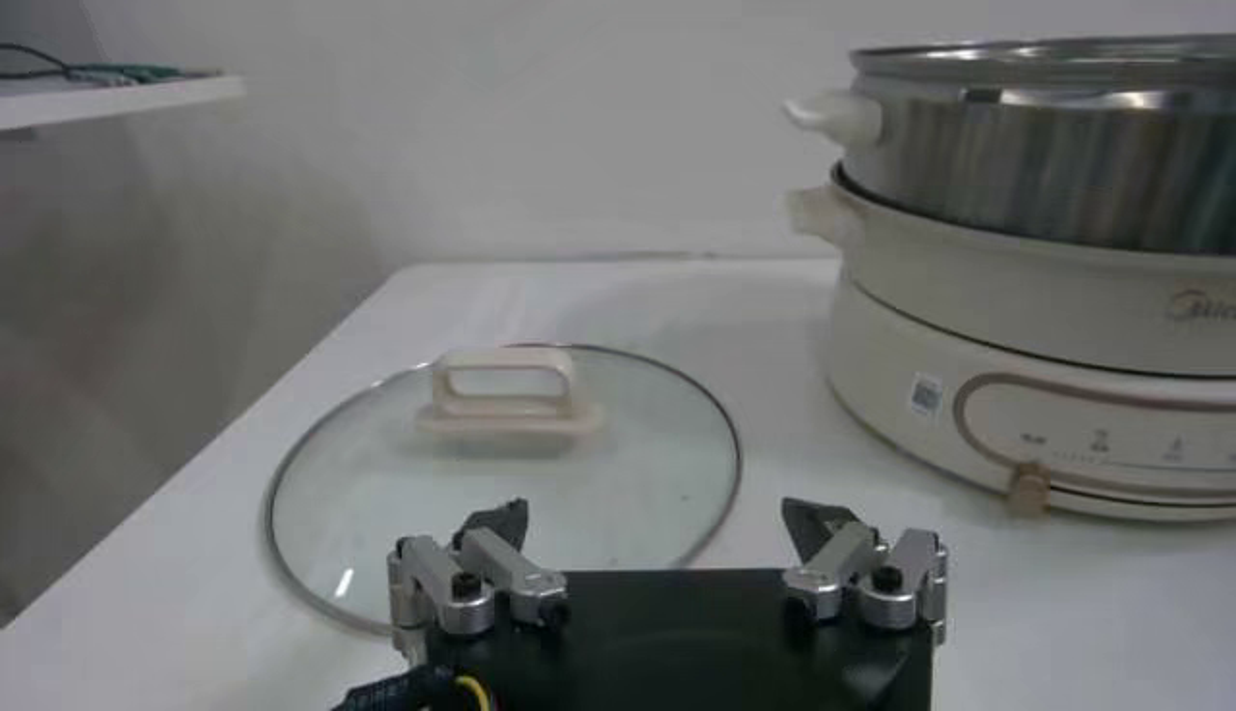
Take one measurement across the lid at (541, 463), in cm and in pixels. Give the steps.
Physical size: about 28.2 cm
Edge pixels: (267, 525), (731, 422)
Size in pixels = sqrt((731 - 267)^2 + (525 - 422)^2) = 475 px
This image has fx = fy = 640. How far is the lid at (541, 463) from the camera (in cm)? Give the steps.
Distance from the camera = focal length * physical size / size in pixels = 640 * 28.2 / 475 = 38.0 cm
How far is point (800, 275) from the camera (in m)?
0.666
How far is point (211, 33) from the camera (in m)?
0.649
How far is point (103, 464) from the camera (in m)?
0.914
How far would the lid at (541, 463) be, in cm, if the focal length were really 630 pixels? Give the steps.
Distance from the camera = focal length * physical size / size in pixels = 630 * 28.2 / 475 = 37.4 cm
